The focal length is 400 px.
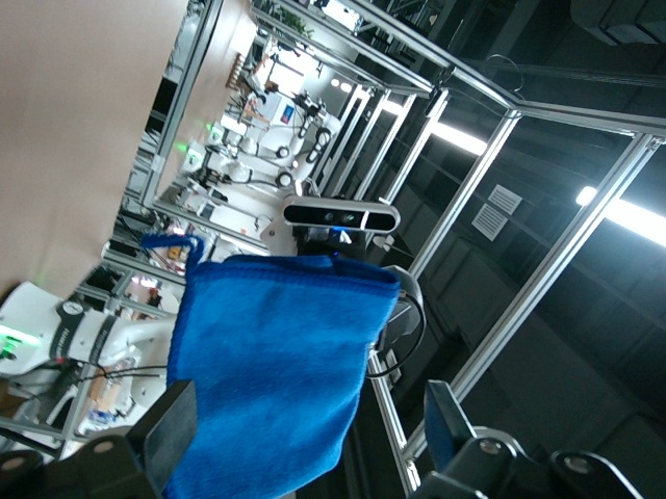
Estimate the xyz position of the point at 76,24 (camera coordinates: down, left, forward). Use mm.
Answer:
(-387, 437, 673)

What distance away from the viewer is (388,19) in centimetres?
125.0

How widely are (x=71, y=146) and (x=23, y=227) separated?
7.64 inches

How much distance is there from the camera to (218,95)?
2722 millimetres

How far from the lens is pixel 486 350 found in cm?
109.0

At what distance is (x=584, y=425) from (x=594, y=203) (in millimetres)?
1784

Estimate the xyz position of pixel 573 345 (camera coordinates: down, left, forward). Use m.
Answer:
(0.569, -1.472, 2.478)

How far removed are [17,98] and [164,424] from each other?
690mm

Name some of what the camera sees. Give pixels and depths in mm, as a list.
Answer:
- hanging cloth [277,374]: 195 mm

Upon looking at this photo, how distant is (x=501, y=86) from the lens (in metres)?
1.359

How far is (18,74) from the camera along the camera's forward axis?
572mm

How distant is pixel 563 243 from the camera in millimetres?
978

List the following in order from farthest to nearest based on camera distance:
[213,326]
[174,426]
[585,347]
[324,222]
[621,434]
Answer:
[585,347] > [621,434] > [324,222] > [213,326] > [174,426]

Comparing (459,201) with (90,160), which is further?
(459,201)

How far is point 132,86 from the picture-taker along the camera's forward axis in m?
1.081

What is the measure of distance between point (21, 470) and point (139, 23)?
43.96 inches

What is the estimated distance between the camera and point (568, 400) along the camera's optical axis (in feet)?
7.591

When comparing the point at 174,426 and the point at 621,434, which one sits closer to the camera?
the point at 174,426
